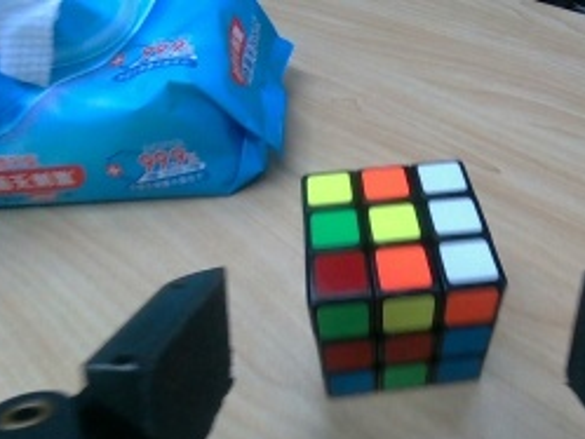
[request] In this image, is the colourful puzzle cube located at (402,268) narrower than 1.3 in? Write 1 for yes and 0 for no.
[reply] 0
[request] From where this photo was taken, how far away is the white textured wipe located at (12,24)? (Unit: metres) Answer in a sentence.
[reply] Relative to the camera, the white textured wipe located at (12,24) sits at a depth of 0.206 m.
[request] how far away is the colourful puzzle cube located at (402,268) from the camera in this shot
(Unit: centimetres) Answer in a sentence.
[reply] From where the picture was taken, the colourful puzzle cube located at (402,268) is about 14.2 cm away.
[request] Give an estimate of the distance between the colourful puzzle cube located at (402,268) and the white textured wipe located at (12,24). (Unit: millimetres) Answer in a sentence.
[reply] Taking depth into account, the colourful puzzle cube located at (402,268) and the white textured wipe located at (12,24) are 194 mm apart.
